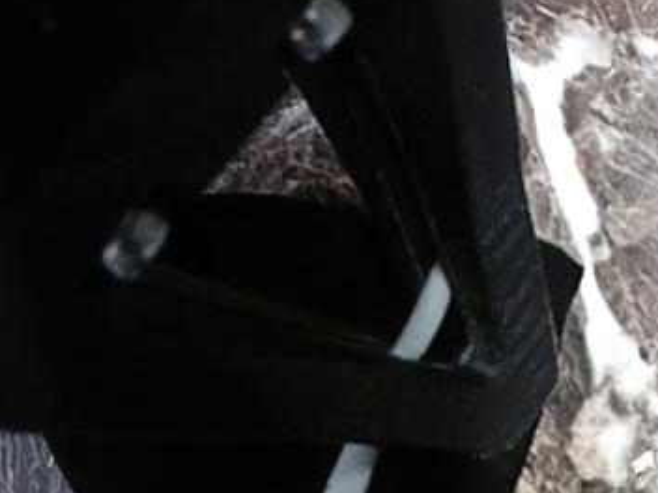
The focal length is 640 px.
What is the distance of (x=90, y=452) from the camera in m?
0.127

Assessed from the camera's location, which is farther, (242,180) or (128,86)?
(242,180)

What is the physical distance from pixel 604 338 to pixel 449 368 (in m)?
0.035

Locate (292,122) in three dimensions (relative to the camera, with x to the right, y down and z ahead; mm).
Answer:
(-7, -24, 124)

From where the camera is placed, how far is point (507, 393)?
0.080 metres

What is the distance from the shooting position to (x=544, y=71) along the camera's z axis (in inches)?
4.16

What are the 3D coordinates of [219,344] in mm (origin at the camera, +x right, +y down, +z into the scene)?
(-9, 8, 53)

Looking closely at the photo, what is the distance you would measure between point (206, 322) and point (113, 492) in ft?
0.301

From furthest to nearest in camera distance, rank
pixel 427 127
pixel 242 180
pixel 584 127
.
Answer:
pixel 242 180
pixel 584 127
pixel 427 127

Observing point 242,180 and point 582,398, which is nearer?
point 582,398

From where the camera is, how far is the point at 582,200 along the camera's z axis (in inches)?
3.92

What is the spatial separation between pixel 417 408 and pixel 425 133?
0.031 meters

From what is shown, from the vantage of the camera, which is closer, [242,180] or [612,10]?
[612,10]

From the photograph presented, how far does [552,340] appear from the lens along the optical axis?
0.268ft

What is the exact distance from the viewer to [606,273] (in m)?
0.096

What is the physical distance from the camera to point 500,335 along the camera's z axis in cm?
7.6

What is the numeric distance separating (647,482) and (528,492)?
0.064 ft

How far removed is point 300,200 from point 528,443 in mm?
60

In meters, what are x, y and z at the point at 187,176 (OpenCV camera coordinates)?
(-0.010, -0.005, 0.045)

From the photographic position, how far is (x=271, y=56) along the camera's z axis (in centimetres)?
4.5

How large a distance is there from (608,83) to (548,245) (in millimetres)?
31

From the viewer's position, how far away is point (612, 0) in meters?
0.103

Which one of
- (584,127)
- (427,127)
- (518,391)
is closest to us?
(427,127)
